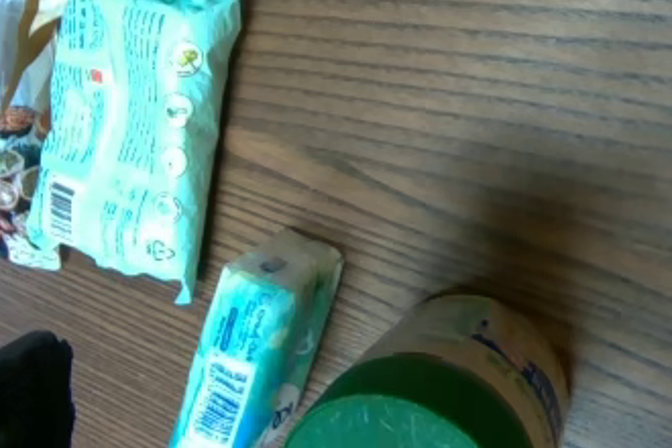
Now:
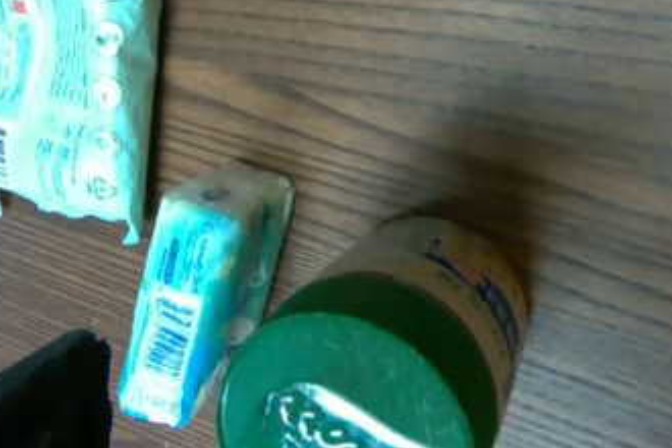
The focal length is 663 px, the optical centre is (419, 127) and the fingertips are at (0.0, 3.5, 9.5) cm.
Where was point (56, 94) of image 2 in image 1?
[124, 159]
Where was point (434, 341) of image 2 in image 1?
[485, 426]
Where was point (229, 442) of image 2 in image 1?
out of view
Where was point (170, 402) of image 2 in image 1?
out of view
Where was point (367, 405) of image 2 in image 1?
out of view
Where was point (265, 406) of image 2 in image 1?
out of view
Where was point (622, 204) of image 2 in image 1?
[664, 292]
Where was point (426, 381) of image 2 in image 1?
out of view
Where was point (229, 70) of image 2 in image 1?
[287, 142]
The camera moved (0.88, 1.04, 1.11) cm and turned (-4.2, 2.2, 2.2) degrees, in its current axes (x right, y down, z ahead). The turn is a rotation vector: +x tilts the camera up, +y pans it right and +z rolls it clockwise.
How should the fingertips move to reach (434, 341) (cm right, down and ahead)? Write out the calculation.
Same point in image 1: (485, 426)
Lens distortion: small
Without the rotation = (485, 426) rotated by (4.2, -2.2, -2.2) degrees = (468, 366)
Shift in x = 468 − 434 = 34 px
Pixels from centre = 468 − 419 = 49 px
Depth = (focal length × move right − pixels from centre × move ahead) / shift = (663 × 0.88 − 49 × 1.11) / 34 = (583.44 − 54.39) / 34 = 529.05 / 34 = 15.6 cm
Right of the camera = (x − centre x) × depth / focal length = (434 − 419) × 15.6 / 663 = 0.4 cm
Down from the camera = (y − centre y) × depth / focal length = (341 − 127) × 15.6 / 663 = 5.0 cm
Offset = (right, down, depth) − fingertips = (0.4, 5.0, 15.6) − (0.0, 3.5, 9.5) = (0.4, 1.5, 6.1) cm
Between the fingers? no
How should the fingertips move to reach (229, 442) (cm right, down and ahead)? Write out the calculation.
Same point in image 1: out of view, so can't triangulate
Depth ≈ 16.0 cm
Right of the camera = (x − centre x) × depth / focal length = (229 − 419) × 16.0 / 663 = -4.6 cm
Down from the camera = (y − centre y) × depth / focal length = (442 − 127) × 16.0 / 663 = 7.6 cm
Offset = (right, down, depth) − fingertips = (-4.6, 7.6, 16.0) − (0.0, 3.5, 9.5) = (-4.6, 4.1, 6.5) cm
Between the fingers? no
